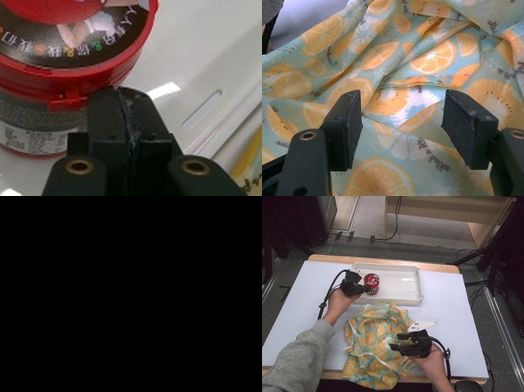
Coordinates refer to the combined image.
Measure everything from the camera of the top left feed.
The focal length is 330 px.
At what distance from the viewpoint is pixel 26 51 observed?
0.099m

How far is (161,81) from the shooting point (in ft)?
0.621

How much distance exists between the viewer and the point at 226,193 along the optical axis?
6.9 cm

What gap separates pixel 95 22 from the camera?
110 mm

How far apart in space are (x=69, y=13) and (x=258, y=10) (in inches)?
6.53

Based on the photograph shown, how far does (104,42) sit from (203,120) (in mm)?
100

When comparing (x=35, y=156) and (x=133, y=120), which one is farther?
(x=35, y=156)

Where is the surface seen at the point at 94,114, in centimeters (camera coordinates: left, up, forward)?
(1.0, -0.4, 9.0)

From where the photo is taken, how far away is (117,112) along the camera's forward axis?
0.092 m

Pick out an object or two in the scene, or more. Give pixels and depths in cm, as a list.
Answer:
- tub (45, 48): 10.1 cm

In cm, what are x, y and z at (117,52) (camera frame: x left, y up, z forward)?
(0.4, 1.3, 9.7)

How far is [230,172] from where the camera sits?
176mm

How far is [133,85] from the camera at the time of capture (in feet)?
0.603

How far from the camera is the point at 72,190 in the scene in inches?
2.57

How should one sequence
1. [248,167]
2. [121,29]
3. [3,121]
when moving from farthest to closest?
[248,167], [3,121], [121,29]

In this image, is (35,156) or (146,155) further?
(35,156)

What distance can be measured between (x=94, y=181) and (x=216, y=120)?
0.428 ft

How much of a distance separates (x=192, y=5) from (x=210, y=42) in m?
0.029
